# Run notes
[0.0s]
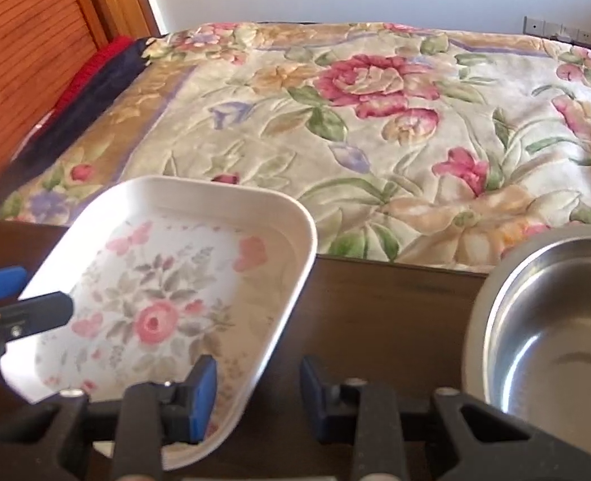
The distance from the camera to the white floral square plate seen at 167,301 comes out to 18.3 cm.
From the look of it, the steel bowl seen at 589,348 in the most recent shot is 15.1 cm from the camera.
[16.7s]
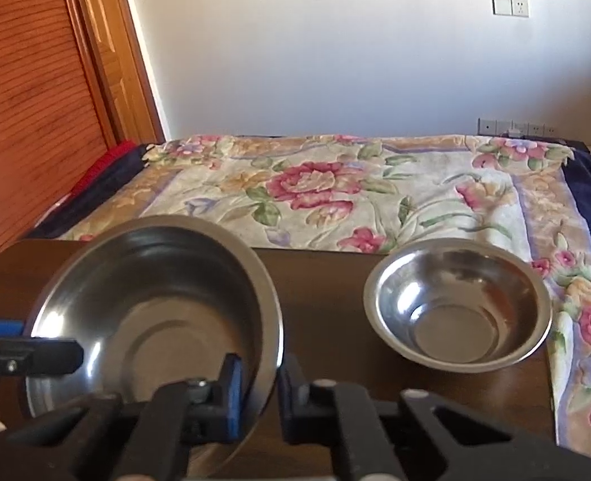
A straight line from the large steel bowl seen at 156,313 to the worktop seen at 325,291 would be 19.2 cm long.
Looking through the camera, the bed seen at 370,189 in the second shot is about 107.0 cm away.
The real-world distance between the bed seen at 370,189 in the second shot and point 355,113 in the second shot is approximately 109.2 cm.
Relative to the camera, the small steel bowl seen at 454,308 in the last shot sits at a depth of 30.2 cm.
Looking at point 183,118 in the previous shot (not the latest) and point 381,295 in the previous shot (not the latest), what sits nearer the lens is point 381,295 in the previous shot (not the latest).
